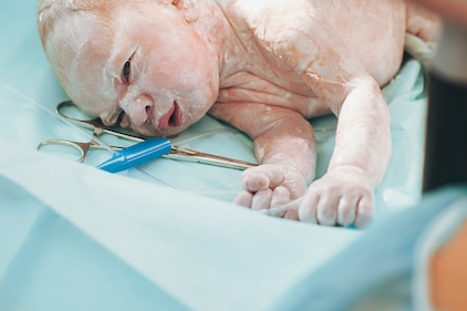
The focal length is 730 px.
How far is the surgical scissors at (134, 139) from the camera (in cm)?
82.4
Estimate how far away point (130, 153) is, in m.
0.80
